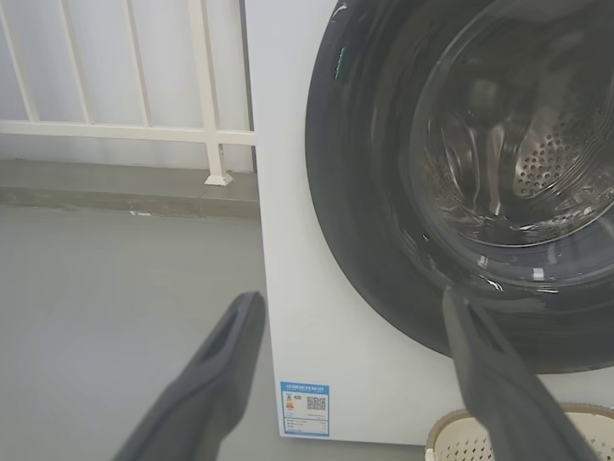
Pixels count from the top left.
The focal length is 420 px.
How far away from the viewer does pixel <561, 340> sit? (in metres)
0.413 m.
How far away from the viewer does pixel <612, 237> sit? (in metres)
0.422 m.
How far away from the viewer does pixel <305, 344> sit? (in metres)
0.518 m.
How far away from the viewer does pixel <181, 22> sit? (in metres)
1.232 m.
How far away from the viewer does pixel <217, 201> sit? (in metres)
1.327 m.
How far away from the viewer does pixel <256, 452> sit? (in metres)
0.604 m.
Please estimate how far pixel <305, 344> lies from pixel <256, 452>. (in metres)
0.214 m.
distance from pixel <217, 201> to pixel <79, 283>? (in metres)
0.444 m.
